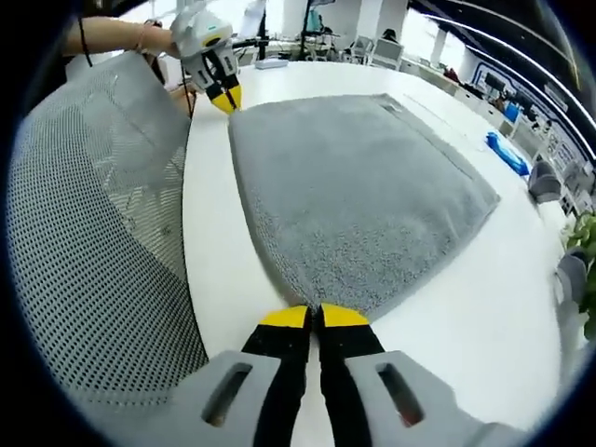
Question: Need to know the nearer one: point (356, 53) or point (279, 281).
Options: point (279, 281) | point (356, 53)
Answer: point (279, 281)

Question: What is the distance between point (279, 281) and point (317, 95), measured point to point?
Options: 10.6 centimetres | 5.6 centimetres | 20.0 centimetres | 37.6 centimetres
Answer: 37.6 centimetres

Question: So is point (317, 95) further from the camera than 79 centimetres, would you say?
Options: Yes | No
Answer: No

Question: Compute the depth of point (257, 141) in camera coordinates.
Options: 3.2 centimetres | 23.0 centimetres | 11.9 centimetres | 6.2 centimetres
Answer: 23.0 centimetres

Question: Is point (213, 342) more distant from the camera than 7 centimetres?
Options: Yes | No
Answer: Yes

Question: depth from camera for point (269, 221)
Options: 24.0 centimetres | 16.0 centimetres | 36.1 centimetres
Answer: 16.0 centimetres

